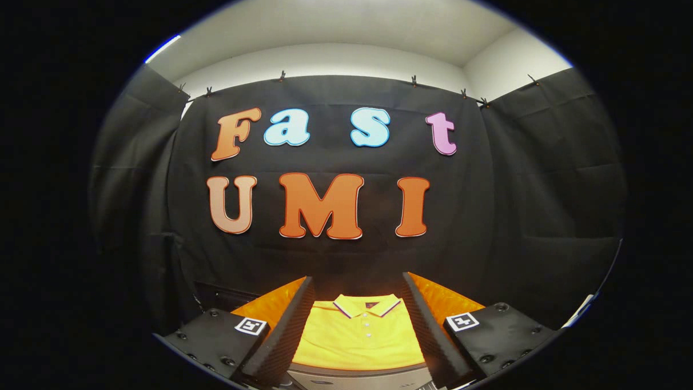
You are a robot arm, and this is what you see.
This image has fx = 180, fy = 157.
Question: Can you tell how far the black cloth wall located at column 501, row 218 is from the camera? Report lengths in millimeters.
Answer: 813 millimeters

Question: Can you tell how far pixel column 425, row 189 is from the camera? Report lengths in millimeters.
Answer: 848 millimeters

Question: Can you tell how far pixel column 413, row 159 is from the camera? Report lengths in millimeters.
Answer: 850 millimeters

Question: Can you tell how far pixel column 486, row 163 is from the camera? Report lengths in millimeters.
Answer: 890 millimeters

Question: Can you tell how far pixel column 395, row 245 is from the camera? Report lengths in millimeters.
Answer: 824 millimeters

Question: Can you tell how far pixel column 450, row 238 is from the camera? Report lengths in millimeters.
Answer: 847 millimeters

